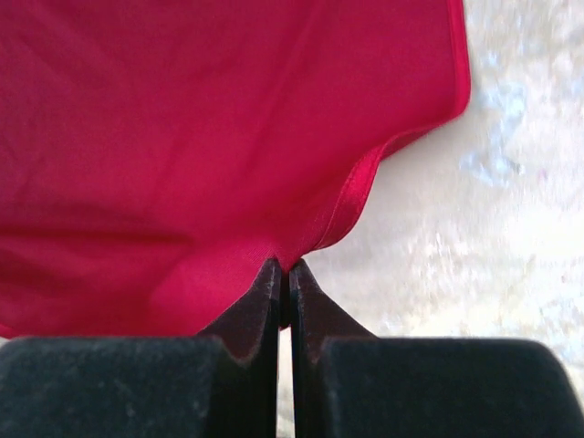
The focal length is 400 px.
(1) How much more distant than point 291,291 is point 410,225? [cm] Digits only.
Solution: 15.7
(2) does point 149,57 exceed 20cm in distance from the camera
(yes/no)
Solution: yes
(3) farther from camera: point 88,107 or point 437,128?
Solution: point 88,107
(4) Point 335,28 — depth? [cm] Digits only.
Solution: 24.7
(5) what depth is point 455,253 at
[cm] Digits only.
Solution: 26.4
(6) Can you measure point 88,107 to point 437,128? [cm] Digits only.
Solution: 27.5
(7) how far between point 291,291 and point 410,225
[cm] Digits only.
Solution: 17.7
